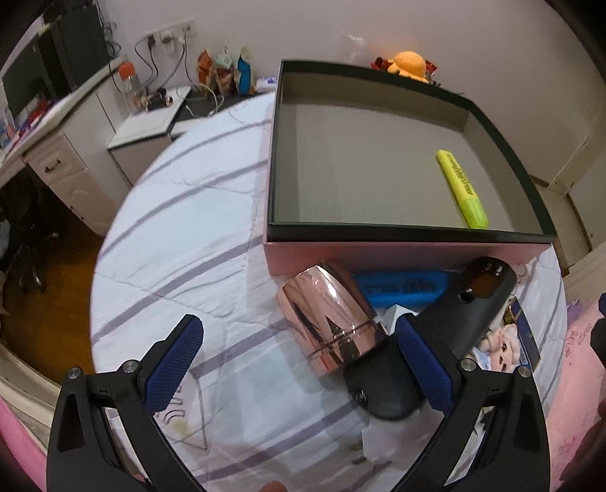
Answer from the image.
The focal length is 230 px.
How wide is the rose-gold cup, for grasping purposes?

1.7in.

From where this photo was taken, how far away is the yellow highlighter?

6.9in.

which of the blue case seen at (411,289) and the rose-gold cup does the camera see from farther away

The blue case.

